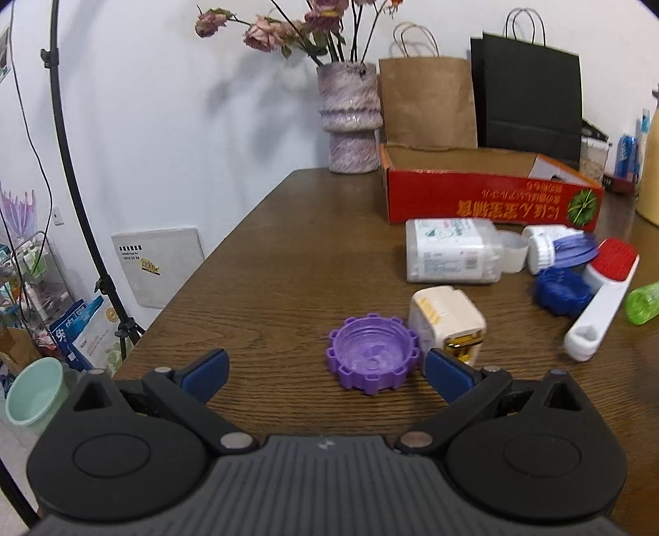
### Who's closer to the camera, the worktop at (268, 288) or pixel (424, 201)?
The worktop at (268, 288).

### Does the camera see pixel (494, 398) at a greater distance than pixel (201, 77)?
No.

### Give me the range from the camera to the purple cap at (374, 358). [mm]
176 millimeters.

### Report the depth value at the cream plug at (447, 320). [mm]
159 millimeters.

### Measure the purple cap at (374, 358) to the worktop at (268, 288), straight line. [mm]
133 millimeters.

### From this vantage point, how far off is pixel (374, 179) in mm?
570 millimeters.

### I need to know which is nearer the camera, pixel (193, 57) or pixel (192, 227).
Pixel (193, 57).

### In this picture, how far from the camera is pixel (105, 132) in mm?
736 millimeters.

